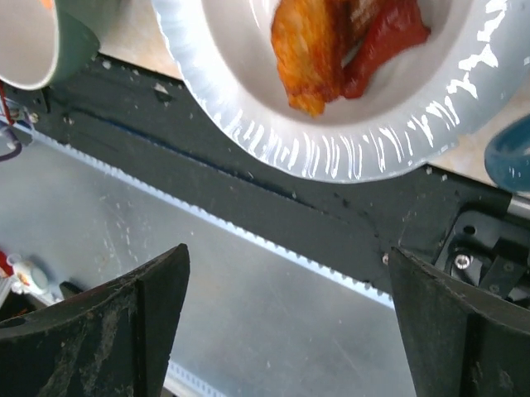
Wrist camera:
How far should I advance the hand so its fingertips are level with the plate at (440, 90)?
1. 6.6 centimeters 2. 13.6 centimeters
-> 1
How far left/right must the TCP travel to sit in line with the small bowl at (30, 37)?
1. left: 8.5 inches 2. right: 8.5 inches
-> 1
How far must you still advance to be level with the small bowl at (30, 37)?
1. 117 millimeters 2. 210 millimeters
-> 2
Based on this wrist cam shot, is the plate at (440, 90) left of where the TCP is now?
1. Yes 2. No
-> 2
